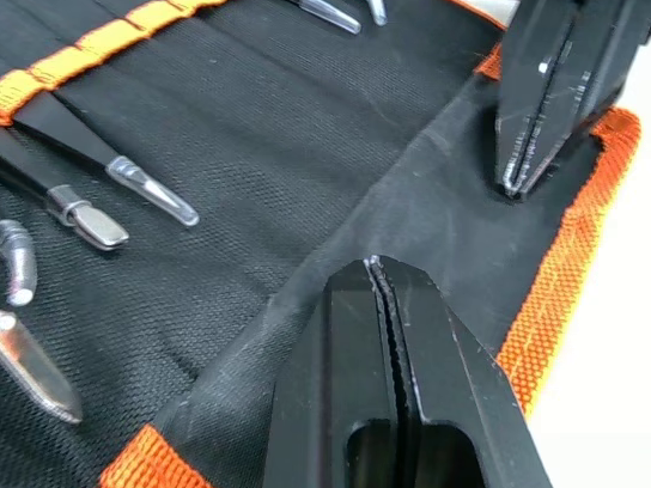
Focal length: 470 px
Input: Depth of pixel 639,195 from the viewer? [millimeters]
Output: Pixel 639,195 sits about 117 millimeters away.
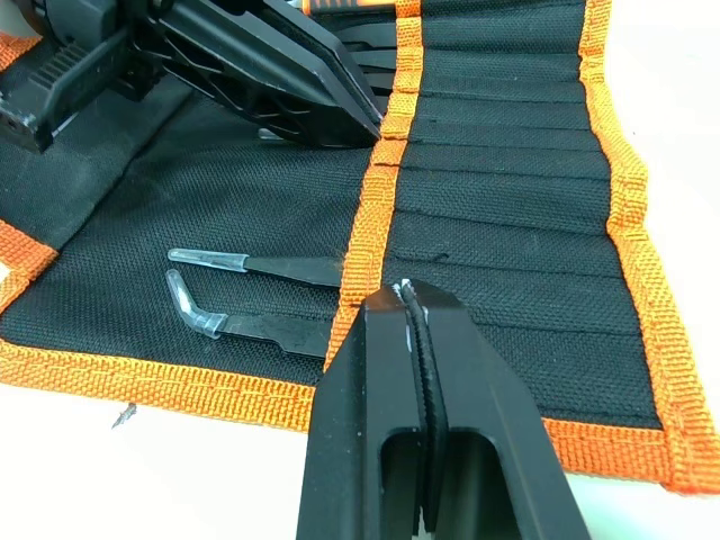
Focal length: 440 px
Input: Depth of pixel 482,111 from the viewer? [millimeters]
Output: Pixel 482,111 sits about 155 millimeters away.
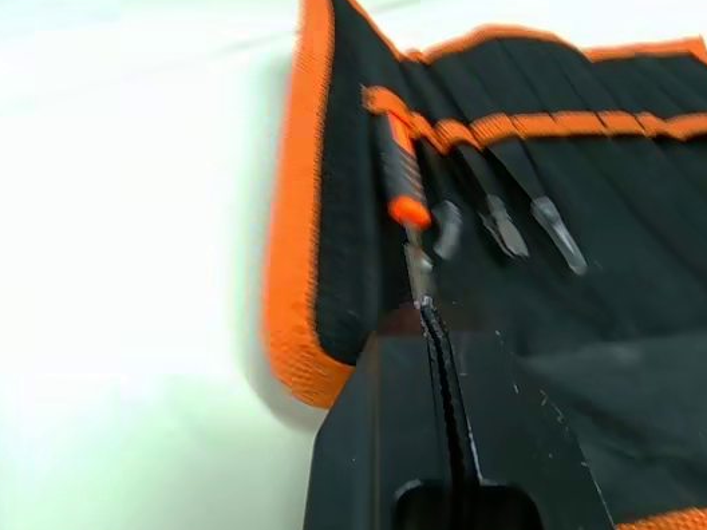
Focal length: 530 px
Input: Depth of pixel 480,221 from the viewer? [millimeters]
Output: Pixel 480,221 sits about 138 millimeters away.
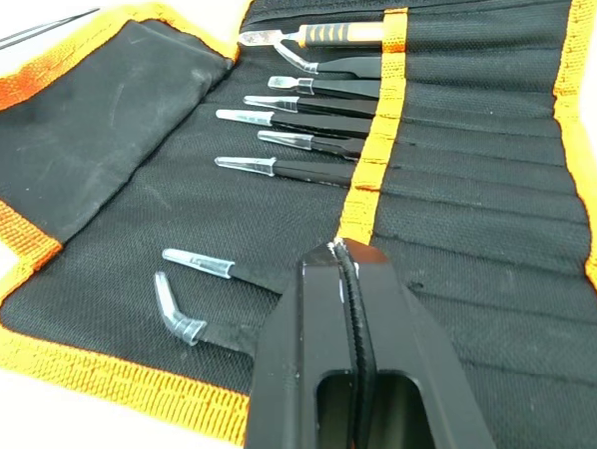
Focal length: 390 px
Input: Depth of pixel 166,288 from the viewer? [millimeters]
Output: Pixel 166,288 sits about 106 millimeters away.
